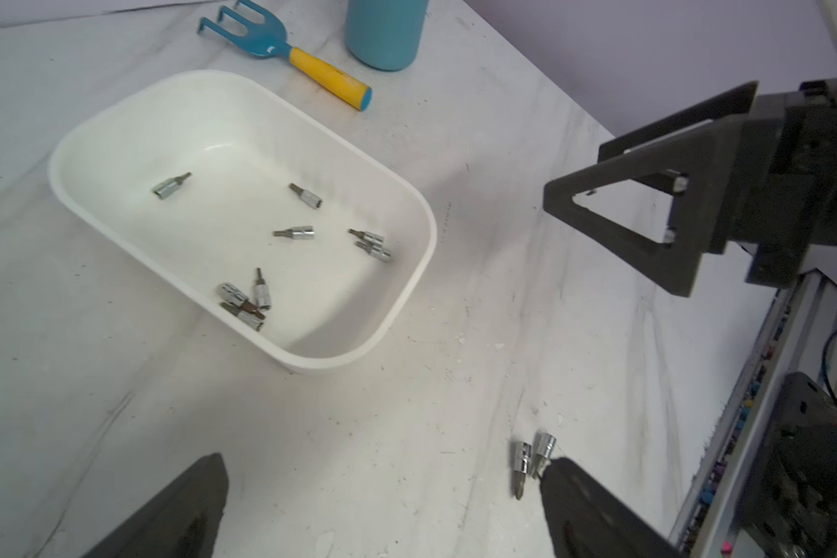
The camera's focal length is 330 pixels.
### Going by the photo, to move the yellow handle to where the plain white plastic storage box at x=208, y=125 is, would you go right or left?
left

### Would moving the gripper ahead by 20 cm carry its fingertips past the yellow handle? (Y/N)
N

